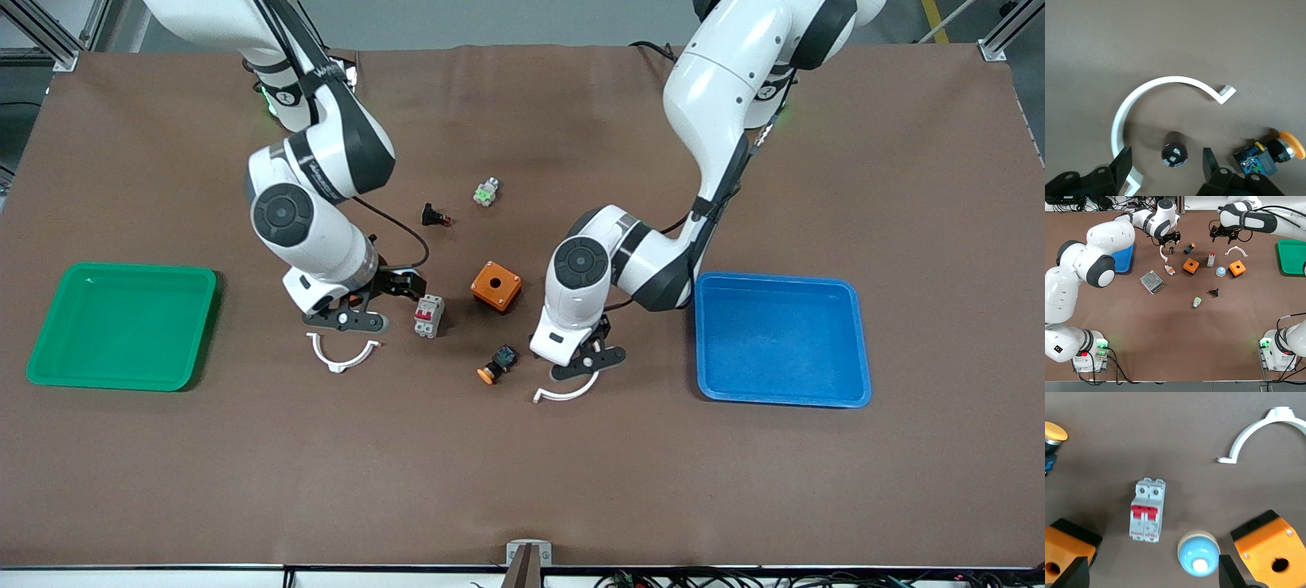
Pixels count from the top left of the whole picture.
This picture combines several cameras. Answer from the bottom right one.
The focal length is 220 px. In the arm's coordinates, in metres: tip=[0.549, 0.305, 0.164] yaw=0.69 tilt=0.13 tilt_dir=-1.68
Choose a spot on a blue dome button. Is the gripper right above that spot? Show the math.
Blue dome button: at (1197, 553)
Where the gripper would land: (1170, 495)
Error right in the image ≈ 0.039 m
Error up in the image ≈ -0.070 m
Image right, in the arm's axes = (cos(yaw), sin(yaw)) = (cos(0.69), sin(0.69)) = (0.771, 0.637)
Image up, in the arm's axes = (-sin(yaw), cos(yaw)) = (-0.637, 0.771)
Move = error right × image right + error up × image up = 0.039 × (0.771, 0.637) + (-0.070) × (-0.637, 0.771) = (0.075, -0.029) m
Goal = tip + move = (0.549, 0.305) + (0.075, -0.029) = (0.624, 0.276) m
Distance to move = √(0.075² + (-0.029)²) = 0.080 m
Lined up (within 0.02 m)? 0.080 ≥ 0.02, so no
